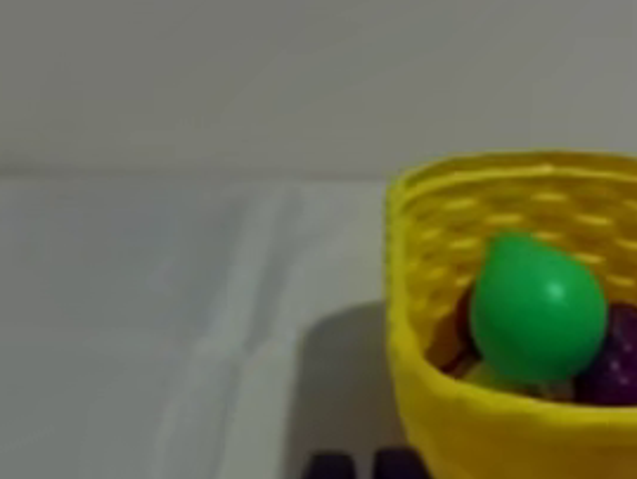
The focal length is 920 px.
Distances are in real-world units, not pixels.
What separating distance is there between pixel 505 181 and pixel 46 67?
0.392 metres

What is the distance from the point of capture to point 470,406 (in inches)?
12.06

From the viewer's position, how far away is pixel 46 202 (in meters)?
0.701

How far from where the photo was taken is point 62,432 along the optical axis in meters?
0.457

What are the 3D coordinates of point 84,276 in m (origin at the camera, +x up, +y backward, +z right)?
(-0.024, -0.595, -0.155)

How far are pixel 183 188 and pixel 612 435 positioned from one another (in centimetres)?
47.8

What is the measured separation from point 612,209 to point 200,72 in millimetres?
341

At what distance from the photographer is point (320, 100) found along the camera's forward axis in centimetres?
69.3

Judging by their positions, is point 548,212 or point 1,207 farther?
point 1,207

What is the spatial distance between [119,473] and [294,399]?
10.1 centimetres

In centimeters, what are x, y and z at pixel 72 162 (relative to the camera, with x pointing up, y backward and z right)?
(6.4, -73.4, -20.2)

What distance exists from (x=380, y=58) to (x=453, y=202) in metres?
0.220

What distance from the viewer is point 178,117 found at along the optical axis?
2.326 feet

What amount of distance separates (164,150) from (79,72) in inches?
3.66

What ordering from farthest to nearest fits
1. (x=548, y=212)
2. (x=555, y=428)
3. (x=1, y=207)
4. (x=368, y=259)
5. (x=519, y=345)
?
(x=1, y=207) → (x=368, y=259) → (x=548, y=212) → (x=519, y=345) → (x=555, y=428)

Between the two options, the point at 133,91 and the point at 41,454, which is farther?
the point at 133,91

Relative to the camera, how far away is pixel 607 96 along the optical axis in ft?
2.200

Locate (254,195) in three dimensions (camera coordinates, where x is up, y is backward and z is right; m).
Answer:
(0.033, -0.688, -0.048)

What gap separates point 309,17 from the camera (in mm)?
665

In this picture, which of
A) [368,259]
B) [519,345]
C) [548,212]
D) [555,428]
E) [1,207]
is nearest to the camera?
[555,428]

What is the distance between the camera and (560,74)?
66.6cm

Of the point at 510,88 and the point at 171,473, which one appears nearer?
the point at 171,473

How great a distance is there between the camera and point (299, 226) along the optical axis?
2.098 ft
